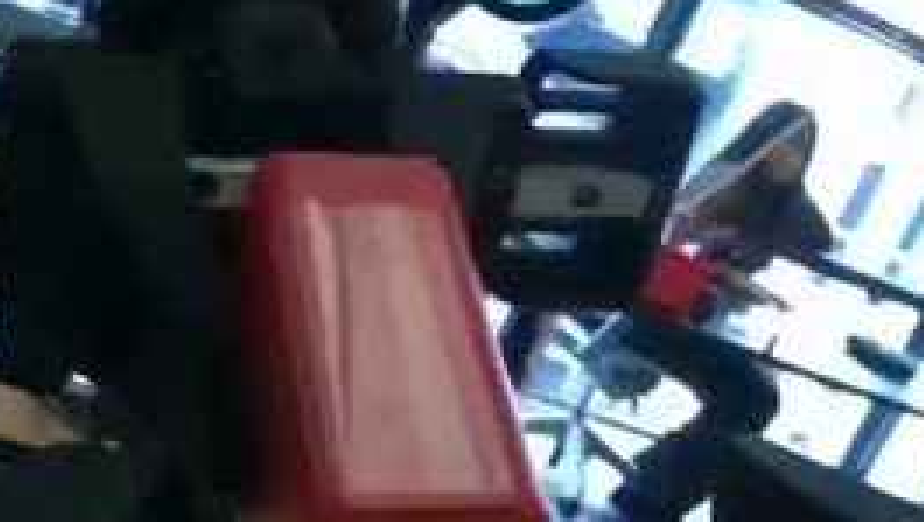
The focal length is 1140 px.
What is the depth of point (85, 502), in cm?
9.9
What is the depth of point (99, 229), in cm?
18.3
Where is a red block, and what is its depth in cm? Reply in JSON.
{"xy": [393, 513], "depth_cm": 11.9}
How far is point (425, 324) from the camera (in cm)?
13.7
